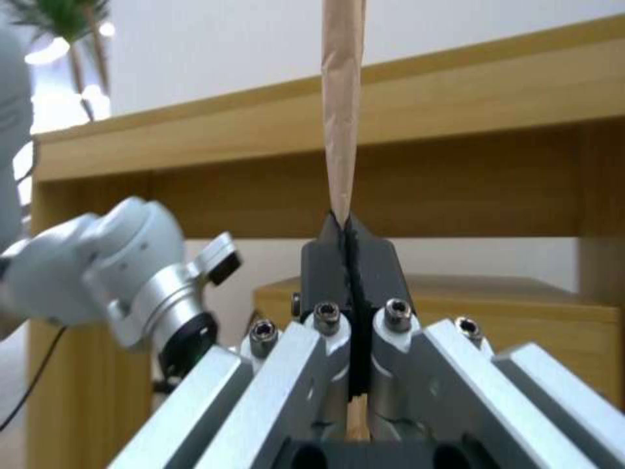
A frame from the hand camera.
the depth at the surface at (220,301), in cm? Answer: 129.7 cm.
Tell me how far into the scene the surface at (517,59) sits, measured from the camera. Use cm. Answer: 43.6 cm.
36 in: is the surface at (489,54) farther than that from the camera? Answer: No.
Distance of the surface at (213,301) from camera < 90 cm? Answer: No.
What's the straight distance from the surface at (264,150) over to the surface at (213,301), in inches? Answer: 33.8 in.
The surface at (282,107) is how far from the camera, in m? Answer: 0.551 m.
